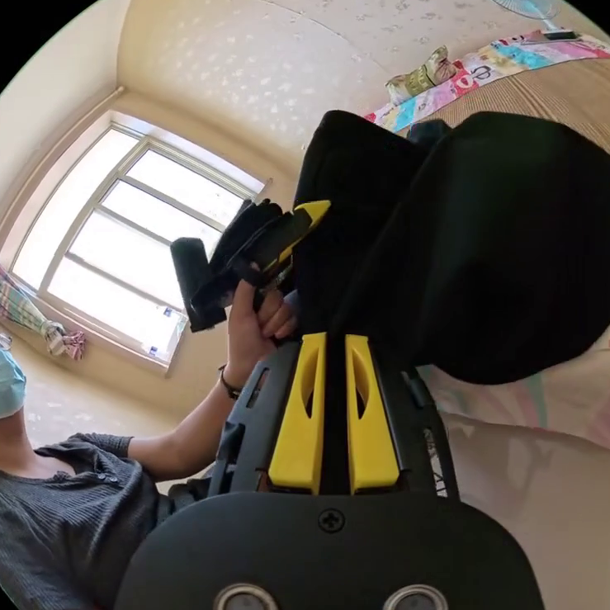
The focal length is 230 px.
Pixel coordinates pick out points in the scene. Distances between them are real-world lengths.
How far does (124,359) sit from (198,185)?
1685 mm

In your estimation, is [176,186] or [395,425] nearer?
[395,425]

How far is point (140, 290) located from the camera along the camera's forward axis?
5.758 feet

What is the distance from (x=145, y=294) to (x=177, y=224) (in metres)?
0.676

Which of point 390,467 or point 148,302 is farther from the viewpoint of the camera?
point 148,302

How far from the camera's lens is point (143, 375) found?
158.9cm

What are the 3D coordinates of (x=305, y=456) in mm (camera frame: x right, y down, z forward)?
(-1, 44, 58)

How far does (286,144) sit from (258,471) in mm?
2409

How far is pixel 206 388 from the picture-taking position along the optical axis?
70.02 inches

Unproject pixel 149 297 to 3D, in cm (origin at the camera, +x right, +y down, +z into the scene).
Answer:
(-132.8, -10.7, 177.8)

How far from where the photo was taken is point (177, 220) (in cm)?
193.7

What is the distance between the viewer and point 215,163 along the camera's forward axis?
199.6 cm

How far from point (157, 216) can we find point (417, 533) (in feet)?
8.100

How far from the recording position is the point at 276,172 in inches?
84.85

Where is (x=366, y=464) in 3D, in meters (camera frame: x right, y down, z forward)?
(0.017, 0.045, 0.054)

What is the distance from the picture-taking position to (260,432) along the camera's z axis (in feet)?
0.222

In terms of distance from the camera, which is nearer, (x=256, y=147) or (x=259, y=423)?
(x=259, y=423)

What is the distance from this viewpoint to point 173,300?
6.126ft

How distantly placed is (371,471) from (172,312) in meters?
2.106

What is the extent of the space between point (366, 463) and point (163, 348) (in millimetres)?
2125

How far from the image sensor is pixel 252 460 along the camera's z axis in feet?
0.192
